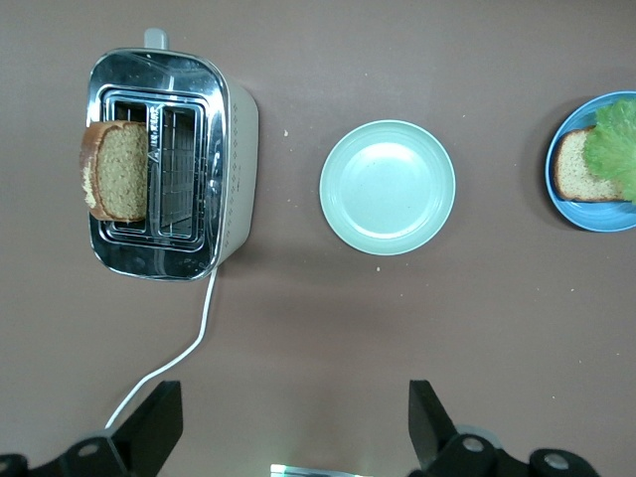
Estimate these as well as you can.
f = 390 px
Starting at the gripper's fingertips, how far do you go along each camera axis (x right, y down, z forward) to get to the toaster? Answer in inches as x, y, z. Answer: (-4.6, -7.6, 9.3)
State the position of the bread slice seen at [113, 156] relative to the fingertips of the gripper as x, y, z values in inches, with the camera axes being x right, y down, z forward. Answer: (-7.8, -5.9, 8.7)
